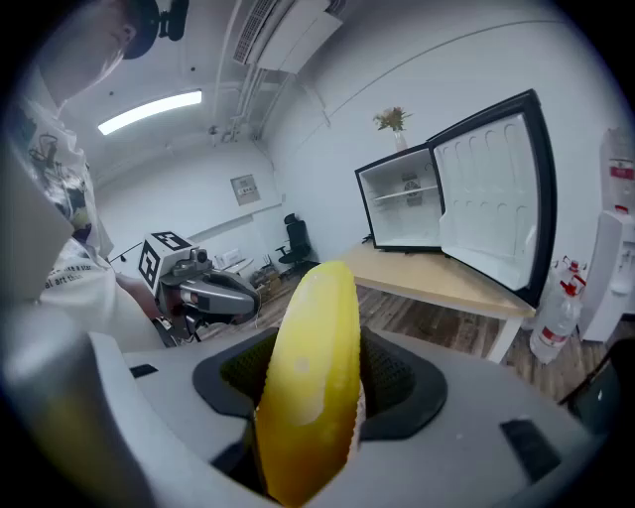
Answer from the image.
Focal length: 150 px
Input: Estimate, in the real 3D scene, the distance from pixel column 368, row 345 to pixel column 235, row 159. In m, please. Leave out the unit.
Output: 3.56
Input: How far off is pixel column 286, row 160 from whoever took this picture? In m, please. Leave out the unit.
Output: 2.46
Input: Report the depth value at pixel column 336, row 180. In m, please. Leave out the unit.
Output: 1.82
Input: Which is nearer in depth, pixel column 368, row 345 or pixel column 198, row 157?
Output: pixel column 368, row 345
